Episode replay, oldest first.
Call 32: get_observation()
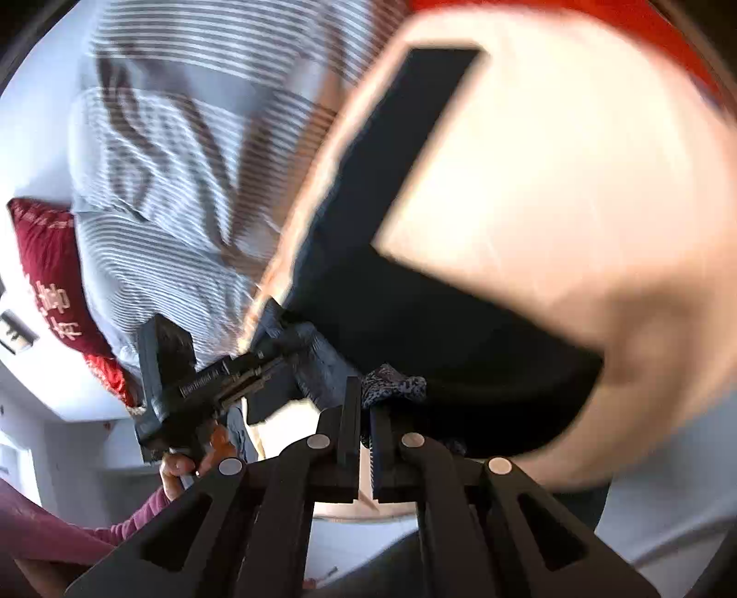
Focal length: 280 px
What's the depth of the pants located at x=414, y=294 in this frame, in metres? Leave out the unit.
0.26
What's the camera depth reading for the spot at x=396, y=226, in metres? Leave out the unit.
0.28
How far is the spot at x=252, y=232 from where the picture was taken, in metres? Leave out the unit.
0.46
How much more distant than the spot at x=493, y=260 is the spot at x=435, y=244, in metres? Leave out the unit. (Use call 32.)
0.04
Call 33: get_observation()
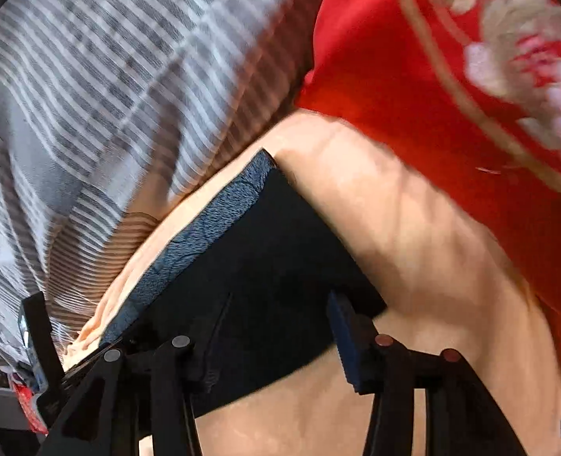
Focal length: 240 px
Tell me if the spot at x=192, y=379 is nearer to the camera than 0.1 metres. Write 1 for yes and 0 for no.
1
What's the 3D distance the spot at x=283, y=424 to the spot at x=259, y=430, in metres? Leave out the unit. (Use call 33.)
0.02
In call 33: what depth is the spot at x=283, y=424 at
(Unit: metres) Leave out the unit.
0.12
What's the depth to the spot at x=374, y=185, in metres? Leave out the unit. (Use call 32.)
0.30
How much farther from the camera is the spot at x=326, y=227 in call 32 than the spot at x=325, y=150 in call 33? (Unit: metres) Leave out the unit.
0.21
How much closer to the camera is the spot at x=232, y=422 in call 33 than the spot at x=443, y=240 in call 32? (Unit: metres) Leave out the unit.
0.10
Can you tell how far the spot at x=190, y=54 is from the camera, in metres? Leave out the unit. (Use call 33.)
0.14
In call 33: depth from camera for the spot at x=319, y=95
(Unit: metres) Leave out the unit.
0.17
